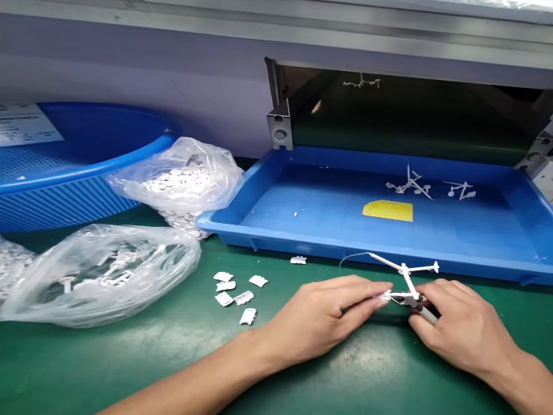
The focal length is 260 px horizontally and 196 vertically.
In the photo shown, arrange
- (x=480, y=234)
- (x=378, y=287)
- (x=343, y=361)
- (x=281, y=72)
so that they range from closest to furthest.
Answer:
(x=378, y=287)
(x=343, y=361)
(x=480, y=234)
(x=281, y=72)

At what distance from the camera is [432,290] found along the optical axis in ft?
0.813

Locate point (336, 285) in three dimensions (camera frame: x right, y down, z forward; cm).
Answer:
(5.8, 10.3, 24.6)

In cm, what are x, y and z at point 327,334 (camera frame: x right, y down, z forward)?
(4.5, 15.1, 22.3)

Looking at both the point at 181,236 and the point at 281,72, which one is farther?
the point at 281,72

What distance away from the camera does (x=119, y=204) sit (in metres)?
0.526

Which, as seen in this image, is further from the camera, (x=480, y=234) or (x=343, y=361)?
(x=480, y=234)

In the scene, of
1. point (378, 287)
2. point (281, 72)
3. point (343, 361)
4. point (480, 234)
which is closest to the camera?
point (378, 287)

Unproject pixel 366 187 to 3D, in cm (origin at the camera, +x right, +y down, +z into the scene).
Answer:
(19.8, -6.1, 54.3)

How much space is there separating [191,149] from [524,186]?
0.632m

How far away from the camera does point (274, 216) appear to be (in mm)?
498

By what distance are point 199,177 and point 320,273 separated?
285 mm

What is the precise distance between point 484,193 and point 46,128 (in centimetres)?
95.4

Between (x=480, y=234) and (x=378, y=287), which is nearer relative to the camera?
(x=378, y=287)

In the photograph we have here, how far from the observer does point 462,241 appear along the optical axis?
0.379 m

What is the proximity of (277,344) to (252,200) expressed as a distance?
0.340 m

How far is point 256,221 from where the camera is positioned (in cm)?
49.1

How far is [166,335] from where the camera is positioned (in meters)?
0.346

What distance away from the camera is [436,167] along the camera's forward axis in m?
0.604

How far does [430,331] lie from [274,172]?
0.473 m

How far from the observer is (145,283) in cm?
37.6

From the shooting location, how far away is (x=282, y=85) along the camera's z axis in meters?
0.577

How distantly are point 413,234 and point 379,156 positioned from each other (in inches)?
11.78
